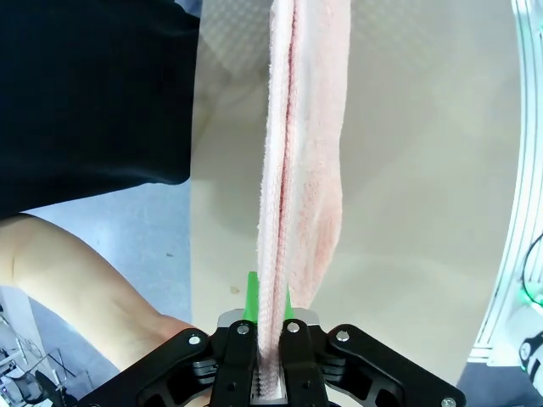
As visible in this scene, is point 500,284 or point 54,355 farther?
point 54,355

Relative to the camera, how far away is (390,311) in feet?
1.664

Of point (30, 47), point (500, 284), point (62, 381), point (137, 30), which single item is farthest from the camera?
point (62, 381)

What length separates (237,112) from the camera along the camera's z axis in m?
0.527

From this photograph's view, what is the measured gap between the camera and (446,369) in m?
0.489

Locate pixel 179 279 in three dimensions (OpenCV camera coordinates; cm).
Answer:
(-52.6, 40.9, 168.9)

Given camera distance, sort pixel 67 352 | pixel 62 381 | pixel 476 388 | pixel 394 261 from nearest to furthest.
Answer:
pixel 394 261 < pixel 476 388 < pixel 67 352 < pixel 62 381

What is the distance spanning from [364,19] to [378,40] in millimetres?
46

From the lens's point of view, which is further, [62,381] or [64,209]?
[62,381]

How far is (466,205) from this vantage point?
17.30 inches

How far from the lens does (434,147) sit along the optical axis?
1.444ft

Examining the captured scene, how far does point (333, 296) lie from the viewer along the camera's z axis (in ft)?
1.751

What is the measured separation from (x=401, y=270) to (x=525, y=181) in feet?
1.209

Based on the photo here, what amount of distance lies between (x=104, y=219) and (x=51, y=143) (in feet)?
5.601

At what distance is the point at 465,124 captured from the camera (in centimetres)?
41.7

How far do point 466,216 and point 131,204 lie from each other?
5.613 feet

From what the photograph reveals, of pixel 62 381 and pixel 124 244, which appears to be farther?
pixel 62 381

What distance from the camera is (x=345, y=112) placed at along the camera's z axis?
0.473 meters

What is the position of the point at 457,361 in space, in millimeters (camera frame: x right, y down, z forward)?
(373, 306, 480)

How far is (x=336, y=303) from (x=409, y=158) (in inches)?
11.14

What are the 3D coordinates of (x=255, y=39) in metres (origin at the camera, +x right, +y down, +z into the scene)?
(-0.027, -0.301, 0.493)

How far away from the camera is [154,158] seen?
1.668 ft

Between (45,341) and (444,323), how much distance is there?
3.624 meters
